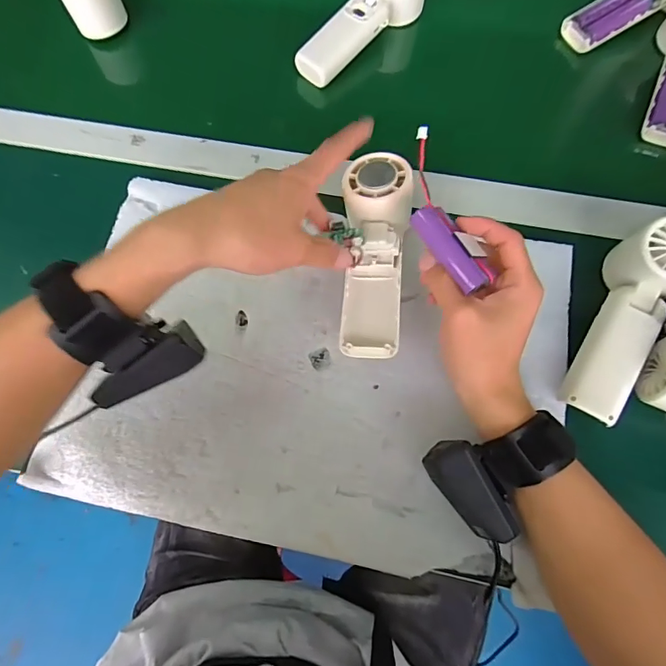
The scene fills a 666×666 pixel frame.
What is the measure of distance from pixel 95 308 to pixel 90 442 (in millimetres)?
170

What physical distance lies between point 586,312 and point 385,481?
0.689ft

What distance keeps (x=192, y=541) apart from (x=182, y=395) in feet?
0.83

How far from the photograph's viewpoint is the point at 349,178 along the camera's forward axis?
356 millimetres

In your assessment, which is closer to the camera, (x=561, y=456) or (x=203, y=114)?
(x=561, y=456)

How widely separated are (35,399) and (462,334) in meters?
0.25

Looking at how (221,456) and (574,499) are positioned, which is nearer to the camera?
(574,499)

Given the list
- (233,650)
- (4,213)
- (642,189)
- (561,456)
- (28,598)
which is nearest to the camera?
(561,456)

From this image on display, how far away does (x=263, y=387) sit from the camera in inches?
13.62

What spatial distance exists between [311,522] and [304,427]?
0.07m

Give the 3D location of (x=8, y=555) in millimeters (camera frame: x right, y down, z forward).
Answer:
(-757, 520, 959)

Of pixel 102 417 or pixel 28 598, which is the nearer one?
pixel 102 417

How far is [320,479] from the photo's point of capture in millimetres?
328

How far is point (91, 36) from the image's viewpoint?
46.4 cm

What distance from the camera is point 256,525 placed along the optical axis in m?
0.32

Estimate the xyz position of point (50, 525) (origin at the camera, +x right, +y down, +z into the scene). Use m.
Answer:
(-0.699, 0.478, 1.025)

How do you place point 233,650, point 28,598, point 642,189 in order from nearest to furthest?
point 233,650 < point 642,189 < point 28,598

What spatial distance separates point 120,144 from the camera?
424 millimetres

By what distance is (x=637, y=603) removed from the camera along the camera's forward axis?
25.5 cm

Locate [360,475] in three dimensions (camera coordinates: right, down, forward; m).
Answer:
(0.020, 0.108, 0.329)

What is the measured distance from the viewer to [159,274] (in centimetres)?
22.4

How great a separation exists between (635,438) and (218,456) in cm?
34.1

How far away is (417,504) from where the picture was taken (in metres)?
0.32
